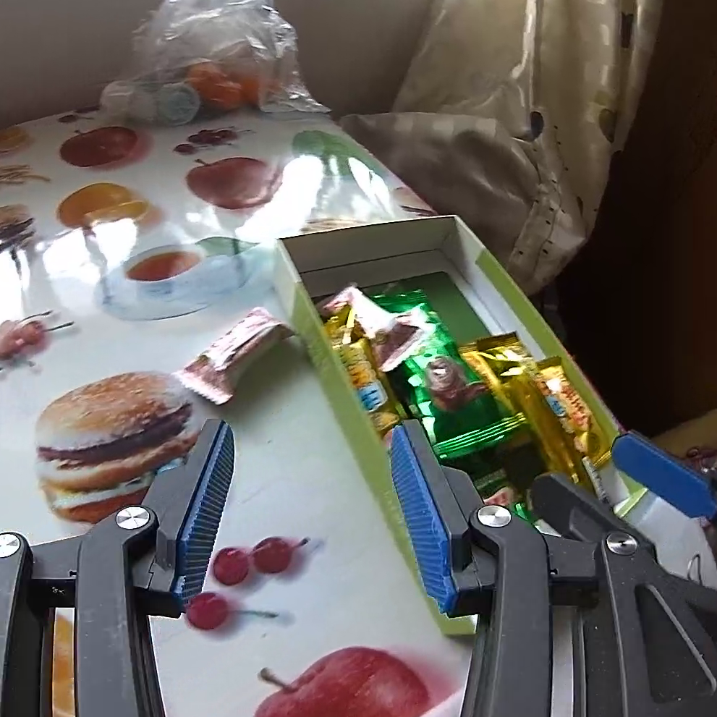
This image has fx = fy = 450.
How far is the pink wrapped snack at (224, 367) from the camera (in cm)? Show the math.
True span ≈ 6.4 cm
Endpoints: (195, 393), (280, 319)
Apparent span = √((280 - 195)² + (393 - 319)²) = 113 px
Depth = focal length × true span / apparent span = 450 × 6.4 / 113 = 25.5 cm
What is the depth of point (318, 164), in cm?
40.8
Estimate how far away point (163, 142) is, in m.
0.401
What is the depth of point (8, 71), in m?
0.375
